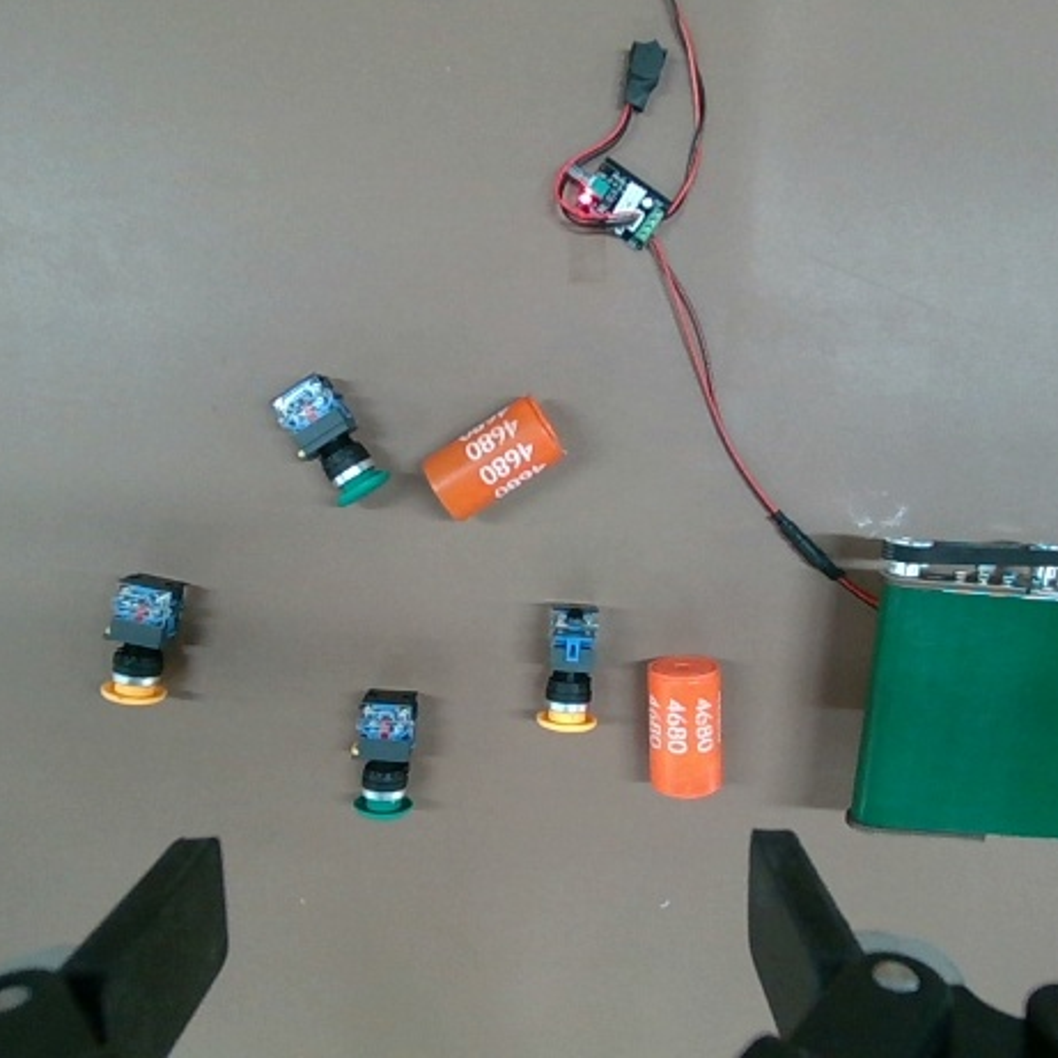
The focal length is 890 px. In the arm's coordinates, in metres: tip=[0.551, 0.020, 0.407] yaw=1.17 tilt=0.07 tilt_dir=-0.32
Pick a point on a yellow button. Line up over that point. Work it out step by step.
Yellow button: at (570, 671)
Where the gripper would land: (529, 512)
Gap right in the image ≈ 0.024 m
Gap up in the image ≈ -0.094 m
Image right, in the arm's axes = (cos(yaw), sin(yaw)) = (cos(1.17), sin(1.17)) = (0.390, 0.921)
Image up, in the arm's axes = (-sin(yaw), cos(yaw)) = (-0.921, 0.390)
Move = gap right × image right + gap up × image up = 0.024 × (0.390, 0.921) + (-0.094) × (-0.921, 0.390) = (0.096, -0.015) m
Goal = tip + move = (0.551, 0.020) + (0.096, -0.015) = (0.647, 0.005) m
Distance to move = √(0.096² + (-0.015)²) = 0.097 m
Lined up already (within 0.02 m)? 0.097 ≥ 0.02, so no
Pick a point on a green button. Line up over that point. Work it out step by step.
Green button: at (386, 751)
Where the gripper would land: (529, 512)
Gap right in the image ≈ -0.094 m
Gap up in the image ≈ -0.147 m
Image right, in the arm's axes = (cos(yaw), sin(yaw)) = (cos(1.17), sin(1.17)) = (0.390, 0.921)
Image up, in the arm's axes = (-sin(yaw), cos(yaw)) = (-0.921, 0.390)
Move = gap right × image right + gap up × image up = -0.094 × (0.390, 0.921) + (-0.147) × (-0.921, 0.390) = (0.099, -0.144) m
Goal = tip + move = (0.551, 0.020) + (0.099, -0.144) = (0.650, -0.124) m
Distance to move = √(0.099² + (-0.144)²) = 0.175 m
Lined up already (within 0.02 m)? 0.175 ≥ 0.02, so no
